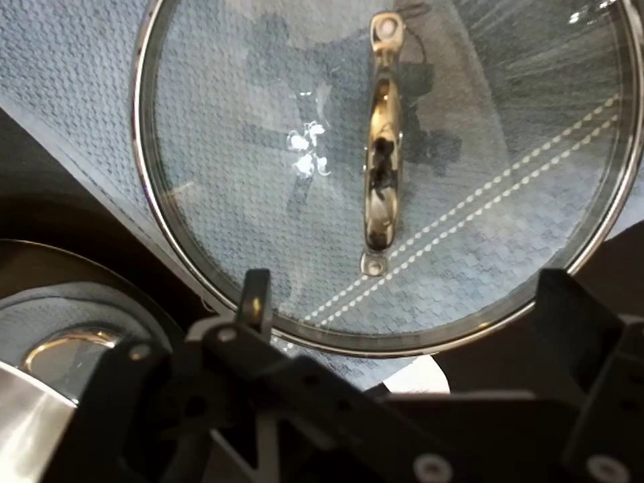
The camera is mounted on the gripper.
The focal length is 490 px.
Input: The point at (343, 35) — depth? [m] No need to be exact. Reply in plain English.
Output: The range from the camera to the point at (343, 35) is 0.24 metres.
Input: How far away does the point at (539, 377) sit from the point where this was shot? [m] No need to be exact. Reply in plain English.
Output: The point at (539, 377) sits 0.32 metres from the camera.
Input: hey which is further back, the point at (371, 347) or the point at (262, 461)
Reply in plain English.
Output: As for the point at (371, 347) and the point at (262, 461), the farther away is the point at (371, 347).
